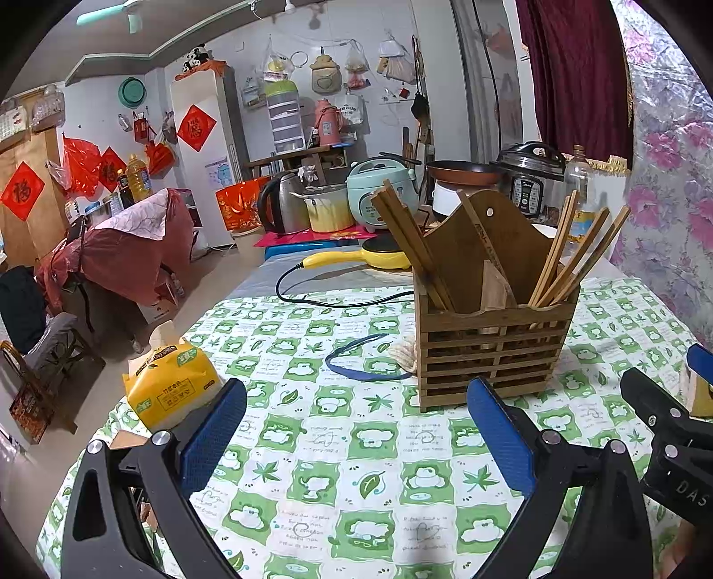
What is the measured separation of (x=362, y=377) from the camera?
30.5 cm

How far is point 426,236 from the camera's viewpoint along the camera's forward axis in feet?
0.765

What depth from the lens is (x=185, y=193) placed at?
224.1 centimetres

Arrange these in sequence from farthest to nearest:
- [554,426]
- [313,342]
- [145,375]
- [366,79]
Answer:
[366,79] → [313,342] → [145,375] → [554,426]

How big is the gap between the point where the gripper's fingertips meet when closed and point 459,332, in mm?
117

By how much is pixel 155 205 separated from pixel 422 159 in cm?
199.8

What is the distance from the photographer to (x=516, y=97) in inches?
59.64

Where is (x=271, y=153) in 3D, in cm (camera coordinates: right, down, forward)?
(-77.9, -134.5, 211.3)

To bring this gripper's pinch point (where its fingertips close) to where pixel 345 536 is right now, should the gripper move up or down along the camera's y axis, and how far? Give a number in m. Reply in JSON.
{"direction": "down", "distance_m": 0.143}

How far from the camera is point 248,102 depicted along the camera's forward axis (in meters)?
1.806

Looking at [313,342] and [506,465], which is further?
[313,342]

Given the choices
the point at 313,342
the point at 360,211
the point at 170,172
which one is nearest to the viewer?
the point at 313,342

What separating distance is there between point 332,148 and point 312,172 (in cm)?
23.2

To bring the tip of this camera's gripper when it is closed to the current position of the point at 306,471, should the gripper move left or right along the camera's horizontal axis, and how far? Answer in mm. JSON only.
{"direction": "left", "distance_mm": 45}

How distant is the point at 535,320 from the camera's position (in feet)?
0.636

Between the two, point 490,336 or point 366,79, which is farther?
point 366,79

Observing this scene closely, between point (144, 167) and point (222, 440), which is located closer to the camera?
point (222, 440)

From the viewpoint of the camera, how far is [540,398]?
0.771ft

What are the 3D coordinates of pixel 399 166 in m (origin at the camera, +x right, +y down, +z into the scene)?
(0.126, -0.419, 0.760)

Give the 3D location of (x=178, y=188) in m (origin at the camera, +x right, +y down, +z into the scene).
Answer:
(-1.888, -1.216, 2.246)

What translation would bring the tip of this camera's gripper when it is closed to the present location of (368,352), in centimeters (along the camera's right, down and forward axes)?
(1.4, 2.8, 21.9)

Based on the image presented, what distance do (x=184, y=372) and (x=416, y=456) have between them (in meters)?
0.262

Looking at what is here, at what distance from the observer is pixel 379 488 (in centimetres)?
19.0

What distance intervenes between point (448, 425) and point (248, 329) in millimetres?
346

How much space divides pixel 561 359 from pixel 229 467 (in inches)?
15.61

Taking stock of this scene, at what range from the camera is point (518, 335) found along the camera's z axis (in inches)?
8.03

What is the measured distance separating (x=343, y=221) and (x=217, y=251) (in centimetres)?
200.6
